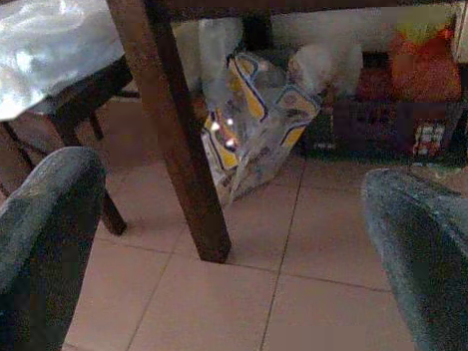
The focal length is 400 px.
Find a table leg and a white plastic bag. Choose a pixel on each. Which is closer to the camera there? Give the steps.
Table leg: pixel (147, 36), depth ≈ 57.7 cm
White plastic bag: pixel (18, 51), depth ≈ 82.4 cm
Depths: 57.7 < 82.4
Closer to the camera: table leg
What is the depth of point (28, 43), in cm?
83.0
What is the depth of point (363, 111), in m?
1.030
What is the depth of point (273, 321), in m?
0.836
